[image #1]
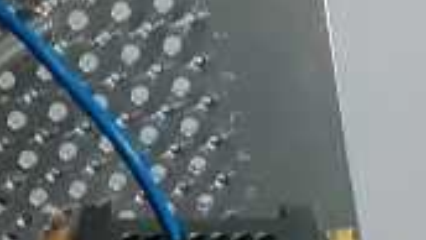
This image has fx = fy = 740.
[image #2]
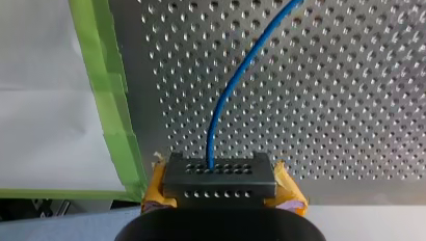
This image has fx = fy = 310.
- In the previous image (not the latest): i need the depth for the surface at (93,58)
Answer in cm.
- approx. 34.5 cm
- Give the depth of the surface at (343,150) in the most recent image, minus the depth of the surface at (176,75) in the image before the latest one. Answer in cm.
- 6.4 cm
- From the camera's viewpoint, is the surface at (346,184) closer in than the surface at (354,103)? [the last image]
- no
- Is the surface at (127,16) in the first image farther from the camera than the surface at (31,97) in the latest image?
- no
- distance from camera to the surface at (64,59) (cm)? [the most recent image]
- approx. 35.8 cm
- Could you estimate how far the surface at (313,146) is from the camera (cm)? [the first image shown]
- approx. 36.2 cm
